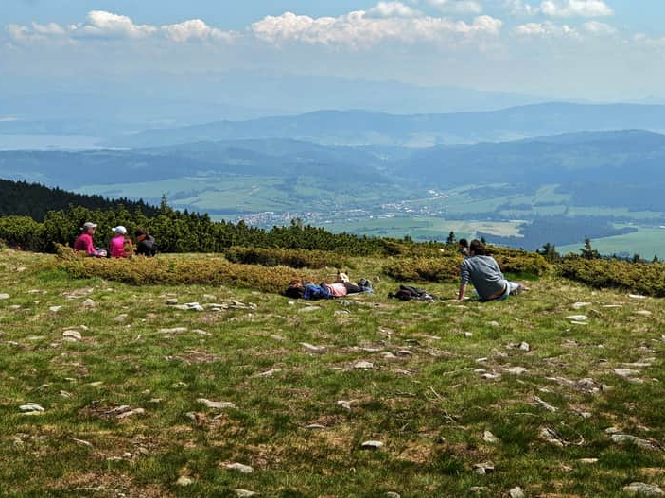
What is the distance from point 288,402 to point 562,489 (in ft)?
17.4

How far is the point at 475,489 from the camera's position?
8.16 metres

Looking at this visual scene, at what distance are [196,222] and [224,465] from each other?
36020 millimetres

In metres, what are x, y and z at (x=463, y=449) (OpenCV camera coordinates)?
(2.02, 3.08, 9.68)

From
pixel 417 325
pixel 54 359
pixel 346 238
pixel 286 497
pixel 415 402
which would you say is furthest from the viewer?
pixel 346 238

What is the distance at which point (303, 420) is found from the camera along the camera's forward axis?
1097 centimetres

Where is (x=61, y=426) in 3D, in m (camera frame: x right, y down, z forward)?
(-4.45, 2.91, 10.18)

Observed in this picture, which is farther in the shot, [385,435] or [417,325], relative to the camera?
[417,325]

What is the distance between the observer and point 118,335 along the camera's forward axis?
646 inches

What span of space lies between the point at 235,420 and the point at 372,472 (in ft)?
9.86

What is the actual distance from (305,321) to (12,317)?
8544 millimetres

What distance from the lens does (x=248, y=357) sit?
14751mm

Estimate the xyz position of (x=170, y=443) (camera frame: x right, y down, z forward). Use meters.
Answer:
(-2.54, 3.06, 9.79)

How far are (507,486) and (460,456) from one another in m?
1.15

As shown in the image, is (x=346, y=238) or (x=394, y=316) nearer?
(x=394, y=316)

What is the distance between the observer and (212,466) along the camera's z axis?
900 centimetres

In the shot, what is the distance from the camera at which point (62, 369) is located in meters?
13.5

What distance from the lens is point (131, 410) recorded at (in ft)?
36.5

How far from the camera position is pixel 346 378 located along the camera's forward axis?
13.1m

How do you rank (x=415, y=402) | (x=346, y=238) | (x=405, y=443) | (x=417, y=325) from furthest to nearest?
(x=346, y=238)
(x=417, y=325)
(x=415, y=402)
(x=405, y=443)

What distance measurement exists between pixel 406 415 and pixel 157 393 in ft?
15.7

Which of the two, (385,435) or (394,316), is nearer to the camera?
(385,435)

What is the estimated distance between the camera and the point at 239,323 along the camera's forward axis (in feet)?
59.7
